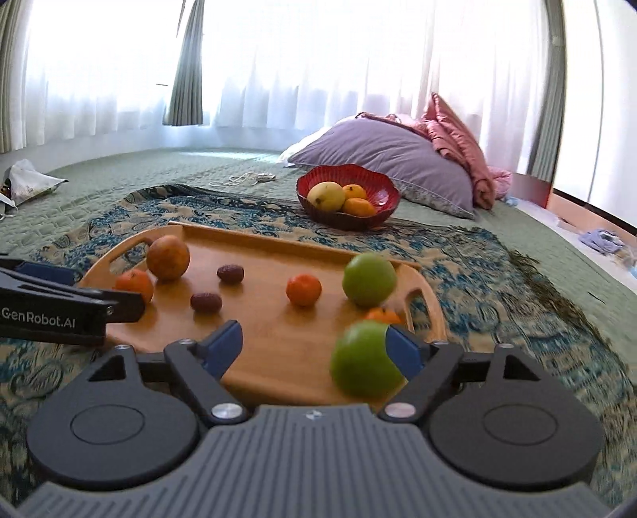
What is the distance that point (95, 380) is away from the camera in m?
0.062

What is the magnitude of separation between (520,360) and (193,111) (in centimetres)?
188.5

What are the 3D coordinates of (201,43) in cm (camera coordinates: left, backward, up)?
(67.9, -135.3, 125.6)

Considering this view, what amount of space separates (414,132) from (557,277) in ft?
2.663

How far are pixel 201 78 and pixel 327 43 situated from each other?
76.7 cm

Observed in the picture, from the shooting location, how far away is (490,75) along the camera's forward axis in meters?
1.248

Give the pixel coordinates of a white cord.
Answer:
[243, 179]

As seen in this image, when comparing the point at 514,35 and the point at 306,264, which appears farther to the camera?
the point at 514,35

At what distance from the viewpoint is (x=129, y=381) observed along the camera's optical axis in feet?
0.202

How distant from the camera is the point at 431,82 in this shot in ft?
4.463

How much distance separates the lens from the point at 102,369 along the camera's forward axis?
0.217 feet

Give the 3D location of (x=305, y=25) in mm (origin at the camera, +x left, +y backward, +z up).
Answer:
(54, -1347, 1322)

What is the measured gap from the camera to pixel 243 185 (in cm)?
80.5

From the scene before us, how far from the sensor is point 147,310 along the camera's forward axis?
25.9 cm

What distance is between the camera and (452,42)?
1237mm

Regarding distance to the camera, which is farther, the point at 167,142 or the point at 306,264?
the point at 167,142

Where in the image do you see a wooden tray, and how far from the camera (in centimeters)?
(278, 339), 25.5 centimeters

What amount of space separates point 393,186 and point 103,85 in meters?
1.375

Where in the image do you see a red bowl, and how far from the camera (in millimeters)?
(384, 195), 623 millimeters

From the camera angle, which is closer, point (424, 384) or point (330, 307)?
point (424, 384)
